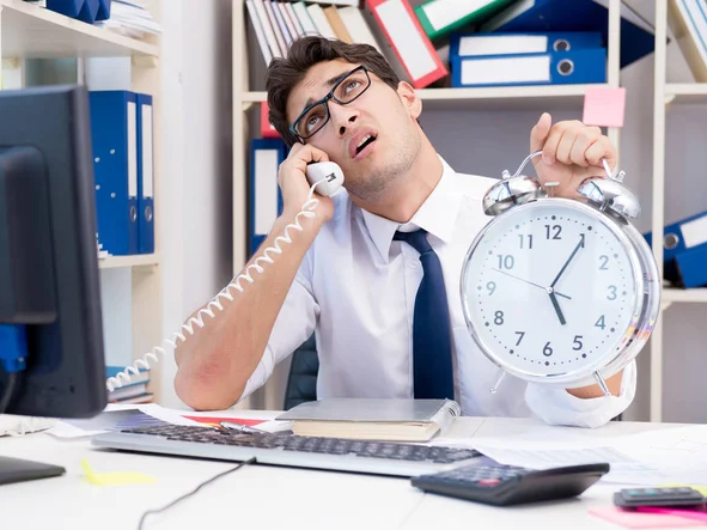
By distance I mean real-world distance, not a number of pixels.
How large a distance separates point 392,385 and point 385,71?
727 millimetres

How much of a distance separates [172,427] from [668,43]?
2006 mm

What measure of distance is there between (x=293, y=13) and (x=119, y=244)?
0.88 meters

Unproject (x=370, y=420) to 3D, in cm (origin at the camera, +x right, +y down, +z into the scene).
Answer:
(2, 23, 127)

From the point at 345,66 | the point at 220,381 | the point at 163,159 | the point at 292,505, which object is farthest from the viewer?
the point at 163,159

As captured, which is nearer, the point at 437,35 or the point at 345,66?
the point at 345,66

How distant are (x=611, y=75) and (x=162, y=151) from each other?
125 cm

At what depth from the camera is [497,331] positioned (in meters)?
1.27

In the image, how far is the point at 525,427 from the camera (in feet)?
4.53

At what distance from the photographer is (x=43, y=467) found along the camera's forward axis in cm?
108

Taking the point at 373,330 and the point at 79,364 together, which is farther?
the point at 373,330

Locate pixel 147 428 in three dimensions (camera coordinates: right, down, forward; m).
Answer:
(-0.30, 0.24, 1.29)

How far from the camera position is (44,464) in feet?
3.61

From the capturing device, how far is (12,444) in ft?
4.19

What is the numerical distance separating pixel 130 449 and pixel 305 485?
313 millimetres

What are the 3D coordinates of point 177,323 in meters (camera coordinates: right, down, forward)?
(-0.49, 0.16, 2.43)

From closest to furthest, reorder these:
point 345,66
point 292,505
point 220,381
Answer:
point 292,505 < point 220,381 < point 345,66

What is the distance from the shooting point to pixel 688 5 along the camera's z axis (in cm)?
235

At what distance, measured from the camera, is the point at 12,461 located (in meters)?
1.12

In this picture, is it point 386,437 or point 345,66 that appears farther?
point 345,66

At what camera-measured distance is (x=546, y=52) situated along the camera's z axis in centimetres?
246

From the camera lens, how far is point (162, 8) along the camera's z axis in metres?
2.37

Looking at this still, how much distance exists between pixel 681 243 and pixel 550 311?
1.34 metres
